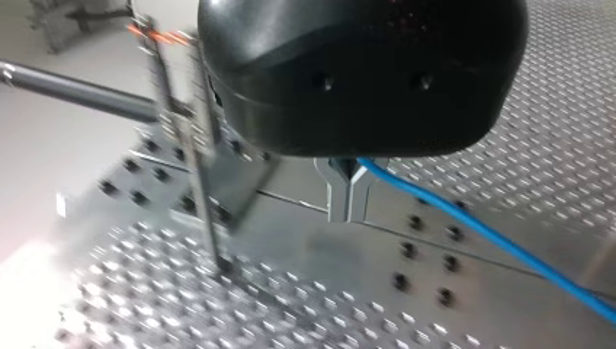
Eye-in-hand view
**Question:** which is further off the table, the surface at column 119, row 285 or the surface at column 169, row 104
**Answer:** the surface at column 169, row 104

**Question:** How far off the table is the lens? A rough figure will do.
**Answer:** around 25 cm

